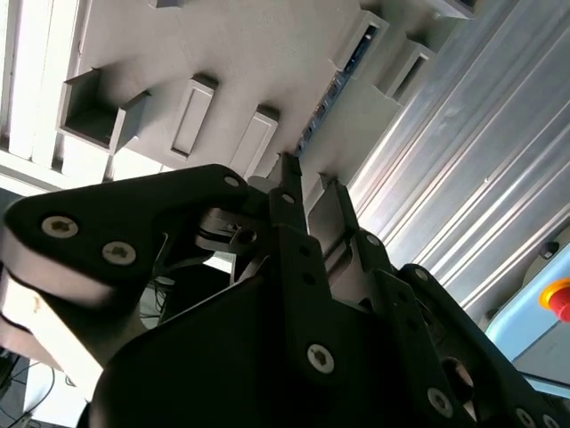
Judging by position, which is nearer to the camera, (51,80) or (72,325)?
(72,325)

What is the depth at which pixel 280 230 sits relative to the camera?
97 millimetres

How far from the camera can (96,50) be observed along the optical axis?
229 millimetres

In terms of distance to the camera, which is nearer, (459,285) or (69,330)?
(69,330)

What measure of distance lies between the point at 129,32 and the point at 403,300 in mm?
229

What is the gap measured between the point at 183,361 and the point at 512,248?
34.2 cm

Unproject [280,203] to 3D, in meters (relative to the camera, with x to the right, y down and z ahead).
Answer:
(-0.001, -0.002, 0.116)

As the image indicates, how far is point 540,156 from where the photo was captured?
0.272m

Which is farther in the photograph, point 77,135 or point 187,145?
point 187,145

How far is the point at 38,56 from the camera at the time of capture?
236 millimetres

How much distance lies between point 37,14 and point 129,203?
0.721 feet

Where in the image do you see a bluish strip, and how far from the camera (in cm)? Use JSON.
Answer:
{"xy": [331, 93], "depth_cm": 23.4}

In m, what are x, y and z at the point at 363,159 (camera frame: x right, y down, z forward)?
(0.061, -0.040, 0.271)

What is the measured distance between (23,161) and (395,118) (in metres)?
0.292

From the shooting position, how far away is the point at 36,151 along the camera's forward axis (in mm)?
274

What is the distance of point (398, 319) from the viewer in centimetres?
8.5

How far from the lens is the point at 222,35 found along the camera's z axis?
22.3 centimetres

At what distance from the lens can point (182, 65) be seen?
0.233 meters
